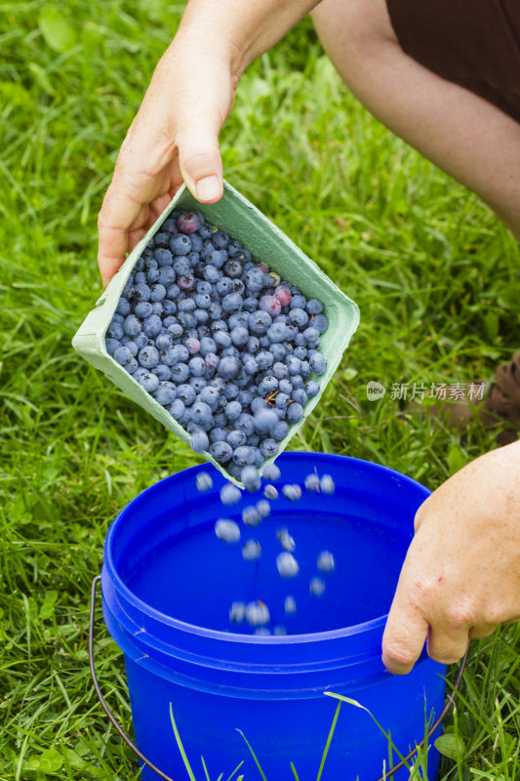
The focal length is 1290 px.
- checking depth order, the bucket rim or the green cardboard berry carton nearer the camera? Format: JSON
- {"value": "bucket rim"}
- If I'm looking through this camera, how far away is the point at column 20, row 633, in meters? Format: JSON
- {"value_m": 0.936}
- Is the point at column 384, row 446 farther from the camera than the point at column 474, row 601? Format: JSON
- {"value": true}
- Depth reading at the point at column 347, row 214, in meters? Format: JSON
- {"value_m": 1.303}
- How much distance lies between the green cardboard berry carton at column 260, row 249 and the bucket rim at column 236, row 635, point to point, in meters? Format: JSON
- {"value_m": 0.286}
